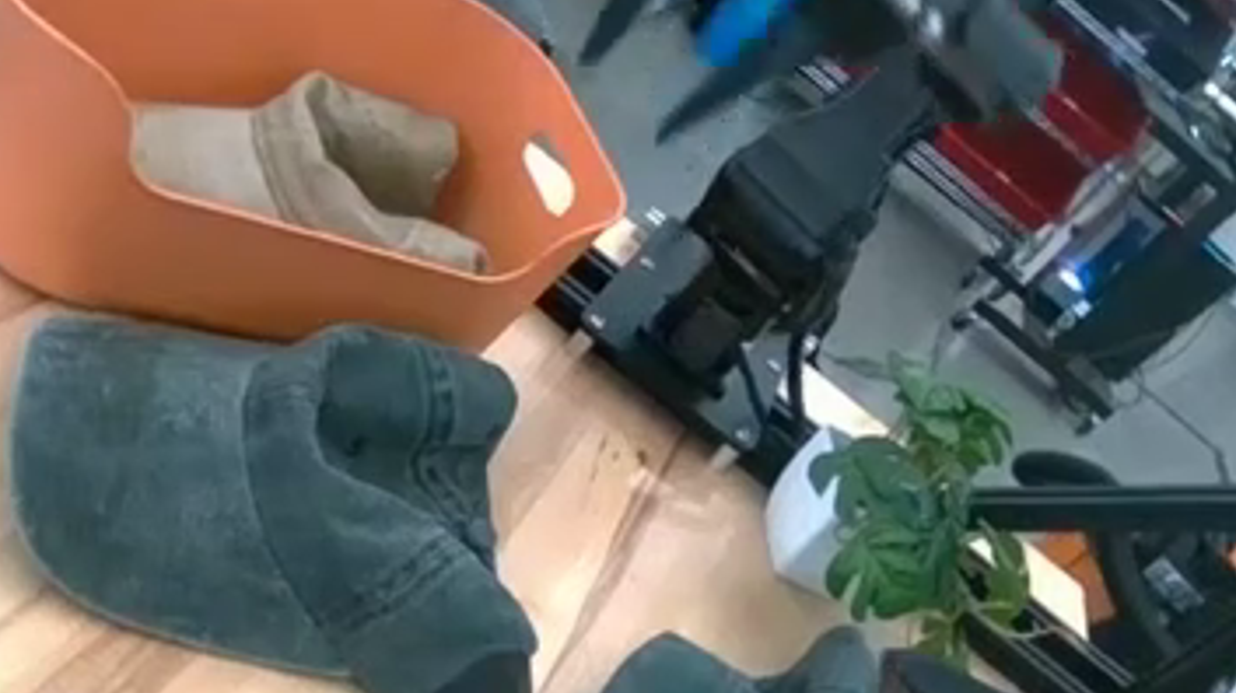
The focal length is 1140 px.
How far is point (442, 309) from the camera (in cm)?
51.6
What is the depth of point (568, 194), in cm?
56.9
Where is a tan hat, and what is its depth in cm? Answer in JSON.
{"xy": [330, 162], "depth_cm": 51.2}
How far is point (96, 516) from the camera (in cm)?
37.5
